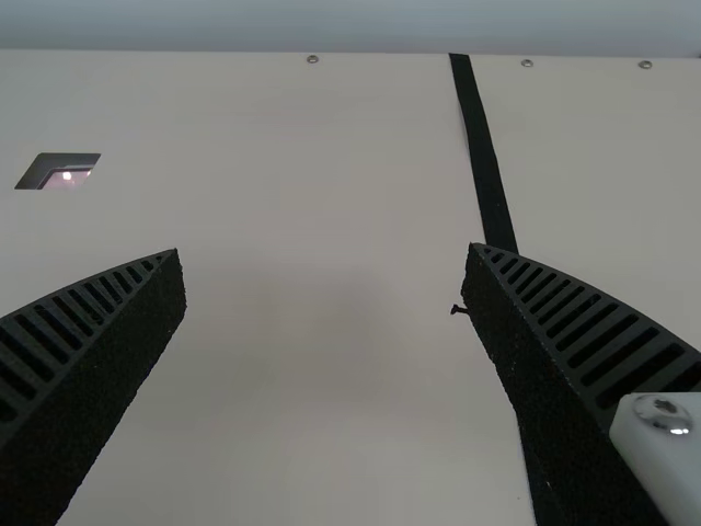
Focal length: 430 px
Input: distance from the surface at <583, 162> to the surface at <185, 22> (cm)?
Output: 50.1 centimetres
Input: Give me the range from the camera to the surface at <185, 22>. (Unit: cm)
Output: 54.5 centimetres
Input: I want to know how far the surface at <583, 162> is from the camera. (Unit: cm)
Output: 40.3 centimetres
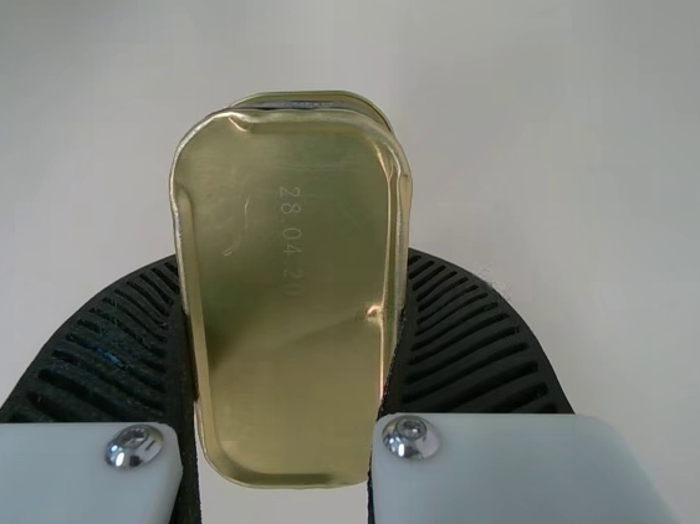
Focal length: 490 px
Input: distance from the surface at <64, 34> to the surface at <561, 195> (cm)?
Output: 29.3 centimetres
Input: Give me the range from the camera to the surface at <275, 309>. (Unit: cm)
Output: 9.8 centimetres
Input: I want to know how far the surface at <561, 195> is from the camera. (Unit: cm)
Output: 27.9 centimetres
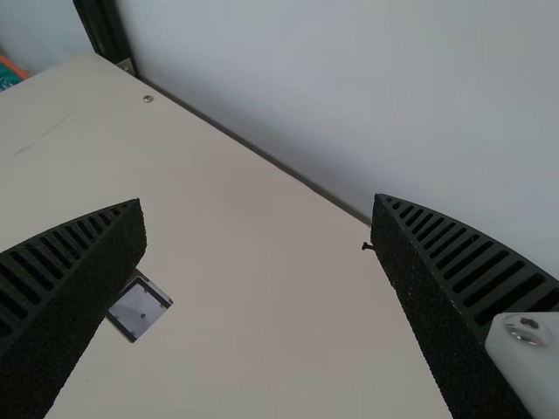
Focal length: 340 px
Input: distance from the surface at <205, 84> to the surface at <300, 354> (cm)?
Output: 37.9 centimetres
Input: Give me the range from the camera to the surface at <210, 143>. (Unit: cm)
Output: 44.8 centimetres
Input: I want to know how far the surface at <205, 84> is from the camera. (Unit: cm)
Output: 48.8 centimetres
